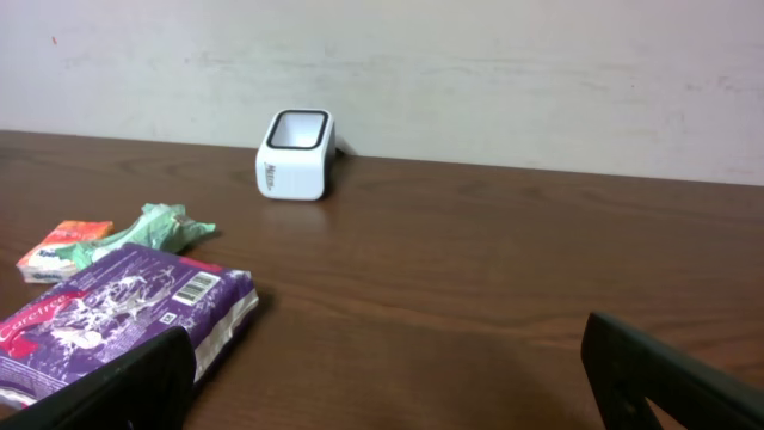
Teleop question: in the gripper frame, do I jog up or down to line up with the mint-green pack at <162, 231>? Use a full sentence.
In the gripper's own frame, the vertical direction toward the mint-green pack at <162, 231> is down.
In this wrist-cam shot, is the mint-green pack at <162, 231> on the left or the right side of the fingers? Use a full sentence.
Aligning the TCP with the mint-green pack at <162, 231> requires a shift to the left.
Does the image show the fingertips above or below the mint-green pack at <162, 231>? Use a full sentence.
The fingertips appear below the mint-green pack at <162, 231> in the image.
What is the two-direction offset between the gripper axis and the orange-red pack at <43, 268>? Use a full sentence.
To line the gripper up with the orange-red pack at <43, 268> in its own frame, it should move 0.310 m left and 0.121 m down.
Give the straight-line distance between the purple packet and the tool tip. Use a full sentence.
Distance from the claw tips to the purple packet is estimated at 0.234 m.
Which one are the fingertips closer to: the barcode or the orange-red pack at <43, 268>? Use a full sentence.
Relative to the fingertips, the closer of the barcode and the orange-red pack at <43, 268> is the barcode.
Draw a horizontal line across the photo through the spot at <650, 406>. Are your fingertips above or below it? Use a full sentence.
In the photo, the fingertips are above the spot at <650, 406>.
